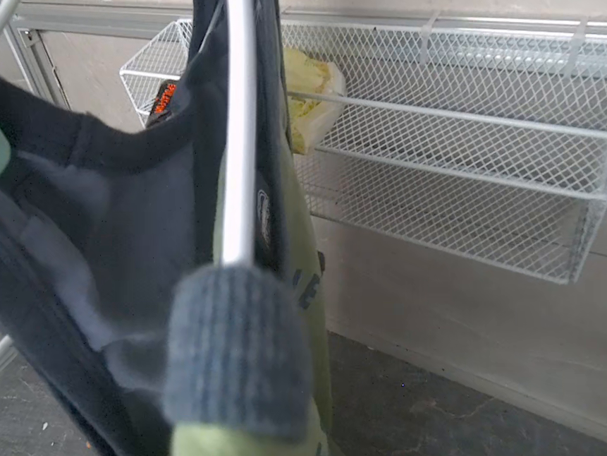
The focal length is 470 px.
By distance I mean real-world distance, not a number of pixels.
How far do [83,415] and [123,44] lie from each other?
56.7cm

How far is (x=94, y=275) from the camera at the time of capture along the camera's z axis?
152 mm

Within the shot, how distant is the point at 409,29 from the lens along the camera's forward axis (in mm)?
425

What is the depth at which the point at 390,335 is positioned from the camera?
716 millimetres

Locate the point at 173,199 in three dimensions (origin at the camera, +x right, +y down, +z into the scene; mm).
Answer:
(-52, -10, 182)

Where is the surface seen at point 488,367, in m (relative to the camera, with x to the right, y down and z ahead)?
(0.243, 0.176, 0.662)

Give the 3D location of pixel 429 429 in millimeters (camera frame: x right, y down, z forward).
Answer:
(156, 239, 611)

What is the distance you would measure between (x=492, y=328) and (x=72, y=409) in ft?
1.796

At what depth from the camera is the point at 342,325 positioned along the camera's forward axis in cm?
74.1

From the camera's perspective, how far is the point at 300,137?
400mm

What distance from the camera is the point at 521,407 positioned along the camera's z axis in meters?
0.634

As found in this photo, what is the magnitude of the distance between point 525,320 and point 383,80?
322 millimetres

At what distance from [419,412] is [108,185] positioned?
22.40 inches

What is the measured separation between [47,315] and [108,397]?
54 millimetres

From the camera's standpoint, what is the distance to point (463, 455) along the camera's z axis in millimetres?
586

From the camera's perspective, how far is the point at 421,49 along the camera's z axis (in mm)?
429

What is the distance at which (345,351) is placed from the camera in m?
0.701

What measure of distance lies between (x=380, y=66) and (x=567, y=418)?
47.2cm
